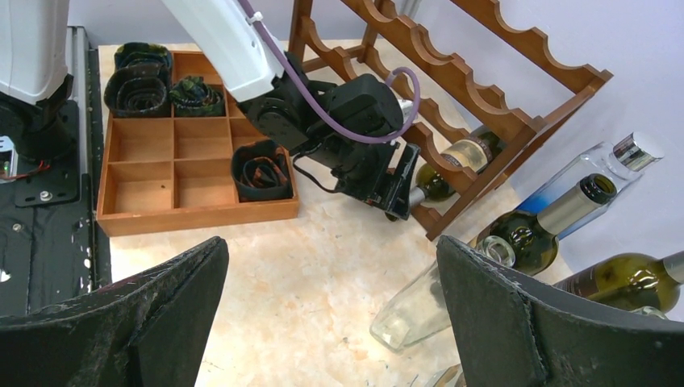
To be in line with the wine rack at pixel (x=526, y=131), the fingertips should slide 21 centimeters to the right.
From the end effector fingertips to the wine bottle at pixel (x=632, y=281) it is 41 centimeters.
